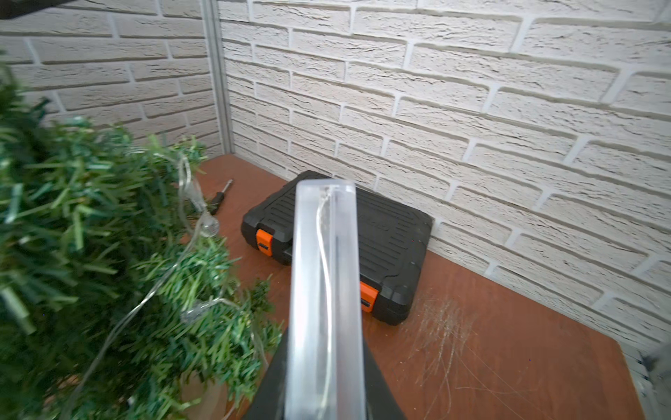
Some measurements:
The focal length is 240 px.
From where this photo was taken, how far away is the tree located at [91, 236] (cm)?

13

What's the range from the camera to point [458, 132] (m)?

0.46

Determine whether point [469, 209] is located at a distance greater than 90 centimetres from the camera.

no

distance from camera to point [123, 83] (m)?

0.61

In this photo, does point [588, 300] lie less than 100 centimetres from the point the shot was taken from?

yes

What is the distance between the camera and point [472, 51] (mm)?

402

